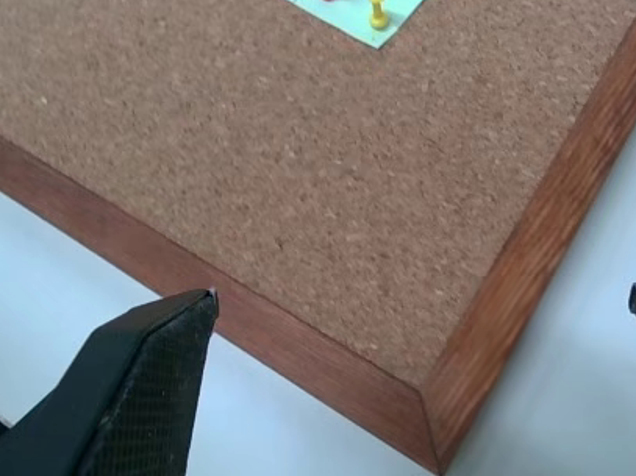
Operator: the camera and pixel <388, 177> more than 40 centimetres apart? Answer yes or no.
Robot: no
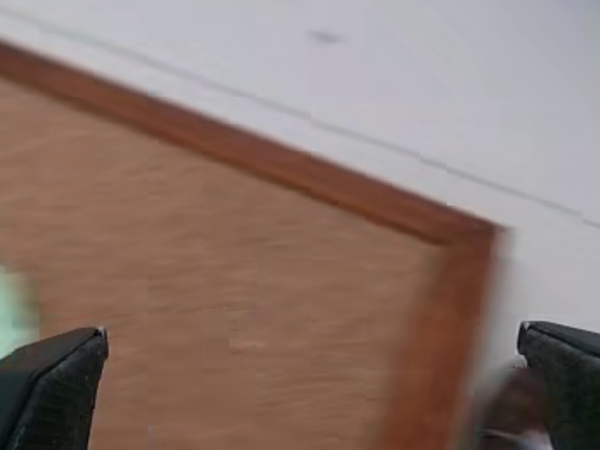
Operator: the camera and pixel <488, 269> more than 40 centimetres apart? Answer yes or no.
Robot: no
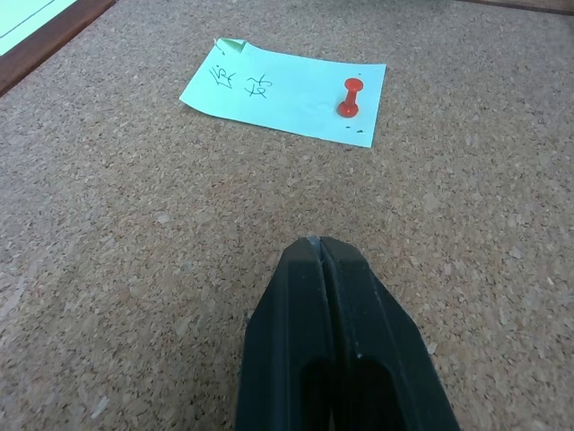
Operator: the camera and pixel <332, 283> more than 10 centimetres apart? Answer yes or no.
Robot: no
